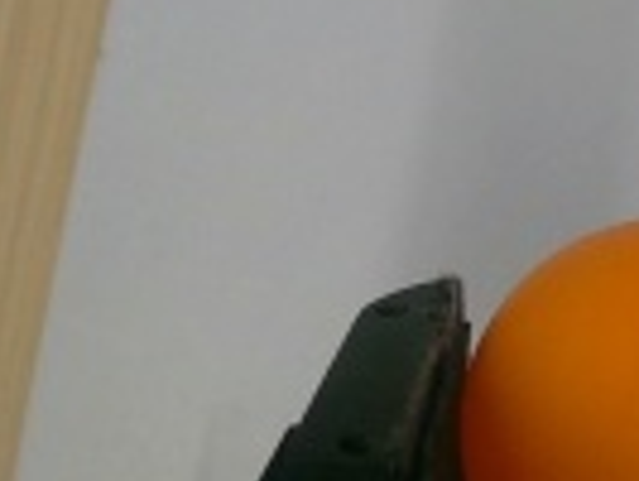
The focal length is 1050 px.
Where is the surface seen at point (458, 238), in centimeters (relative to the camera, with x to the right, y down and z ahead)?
(4.7, -0.1, 34.8)

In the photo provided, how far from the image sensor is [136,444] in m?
0.409

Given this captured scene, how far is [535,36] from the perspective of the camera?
0.343 metres

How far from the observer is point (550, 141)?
335 mm

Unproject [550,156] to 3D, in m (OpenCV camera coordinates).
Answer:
(0.074, -0.028, 0.334)

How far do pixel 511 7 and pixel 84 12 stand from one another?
206mm

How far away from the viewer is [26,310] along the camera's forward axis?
18.26 inches

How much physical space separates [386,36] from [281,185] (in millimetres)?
65

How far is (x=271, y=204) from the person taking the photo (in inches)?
15.40

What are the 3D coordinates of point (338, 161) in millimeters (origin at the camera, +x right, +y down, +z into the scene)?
(8, -28, 378)

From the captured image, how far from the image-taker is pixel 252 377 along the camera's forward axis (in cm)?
38.5

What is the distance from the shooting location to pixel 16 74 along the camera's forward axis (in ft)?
1.627

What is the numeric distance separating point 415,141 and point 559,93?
0.177 ft

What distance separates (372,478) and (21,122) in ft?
1.441

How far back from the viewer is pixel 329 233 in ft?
1.233

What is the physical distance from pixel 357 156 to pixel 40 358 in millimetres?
156

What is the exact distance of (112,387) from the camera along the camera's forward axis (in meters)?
0.419
